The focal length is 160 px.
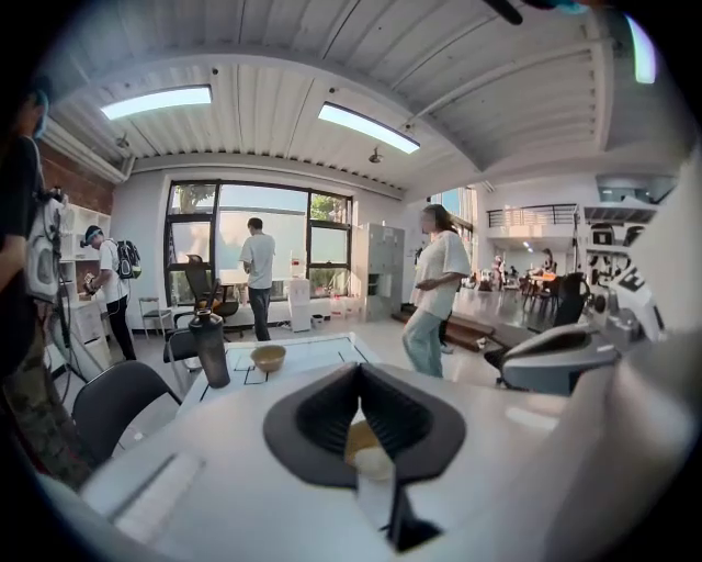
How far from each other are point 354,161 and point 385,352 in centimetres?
314.1

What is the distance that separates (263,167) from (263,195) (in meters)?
0.553

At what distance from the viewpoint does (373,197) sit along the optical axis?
341.3 centimetres

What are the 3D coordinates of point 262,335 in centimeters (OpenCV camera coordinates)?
(-124.6, 73.2, 197.9)

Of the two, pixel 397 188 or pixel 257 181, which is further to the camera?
pixel 397 188

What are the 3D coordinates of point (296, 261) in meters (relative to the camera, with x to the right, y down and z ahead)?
(-0.932, -0.294, 2.502)

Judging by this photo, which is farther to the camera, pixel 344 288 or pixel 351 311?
pixel 344 288

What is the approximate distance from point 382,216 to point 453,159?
183.0cm

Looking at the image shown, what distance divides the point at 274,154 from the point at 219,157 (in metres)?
0.902

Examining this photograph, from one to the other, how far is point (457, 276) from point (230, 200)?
11.534ft

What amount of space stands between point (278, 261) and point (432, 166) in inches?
132.74

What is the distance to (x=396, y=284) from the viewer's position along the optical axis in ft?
11.088

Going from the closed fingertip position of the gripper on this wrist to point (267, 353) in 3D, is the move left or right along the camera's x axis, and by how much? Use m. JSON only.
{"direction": "left", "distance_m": 0.317}

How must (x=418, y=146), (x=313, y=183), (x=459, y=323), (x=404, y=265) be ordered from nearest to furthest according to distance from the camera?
(x=418, y=146), (x=459, y=323), (x=313, y=183), (x=404, y=265)

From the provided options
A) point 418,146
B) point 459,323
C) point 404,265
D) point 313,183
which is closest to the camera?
point 418,146

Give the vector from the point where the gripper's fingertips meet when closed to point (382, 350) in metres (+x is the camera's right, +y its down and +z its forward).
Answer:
(0.342, 0.892, 2.005)

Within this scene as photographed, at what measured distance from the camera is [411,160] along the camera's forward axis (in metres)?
2.434

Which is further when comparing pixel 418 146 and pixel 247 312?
pixel 247 312

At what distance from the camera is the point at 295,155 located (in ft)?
7.544

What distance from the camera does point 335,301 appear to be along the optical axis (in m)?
3.038

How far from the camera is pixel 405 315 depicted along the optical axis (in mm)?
3264

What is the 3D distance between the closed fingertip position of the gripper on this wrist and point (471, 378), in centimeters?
203.1

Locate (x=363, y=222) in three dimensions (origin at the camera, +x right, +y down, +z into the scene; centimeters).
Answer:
(15.5, -121.9, 334.7)

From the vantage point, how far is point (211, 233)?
2.260 metres

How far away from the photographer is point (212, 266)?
2338mm

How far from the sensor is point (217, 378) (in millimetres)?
339

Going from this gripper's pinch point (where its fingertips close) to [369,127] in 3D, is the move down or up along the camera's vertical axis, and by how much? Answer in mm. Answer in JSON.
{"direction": "up", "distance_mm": 1609}
